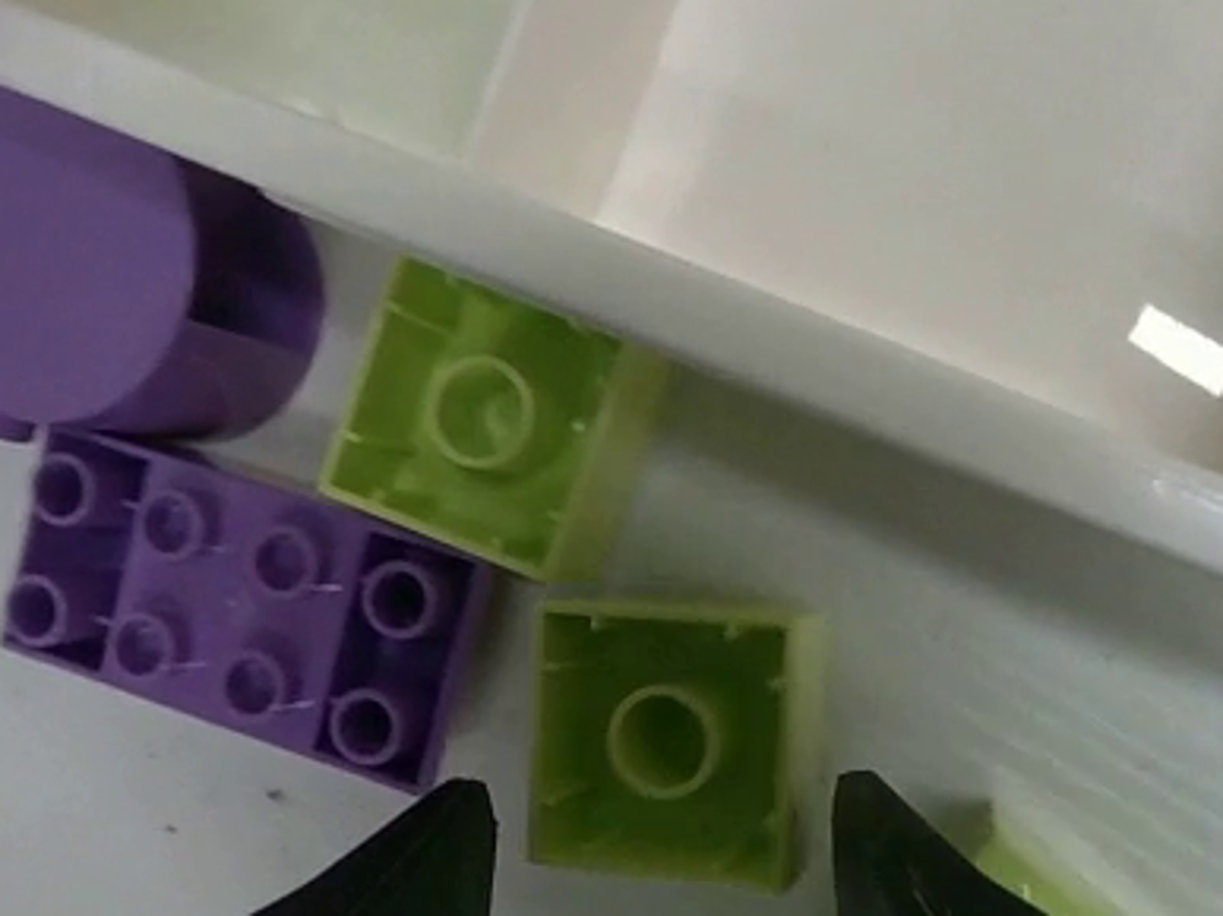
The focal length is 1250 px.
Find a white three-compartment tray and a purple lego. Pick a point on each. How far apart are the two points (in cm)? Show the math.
White three-compartment tray: pixel (1129, 191), depth: about 14.7 cm
Purple lego: pixel (244, 601), depth: about 15.6 cm
Difference across the image: about 11.8 cm
Depth difference = 15.6 - 14.7 = 0.9 cm
Total distance = sqrt(difference across the image^2 + depth difference^2) = sqrt(11.8^2 + 0.9^2) = 11.8 cm
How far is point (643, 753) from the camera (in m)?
0.153
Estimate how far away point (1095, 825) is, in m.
0.158
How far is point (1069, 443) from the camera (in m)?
0.094
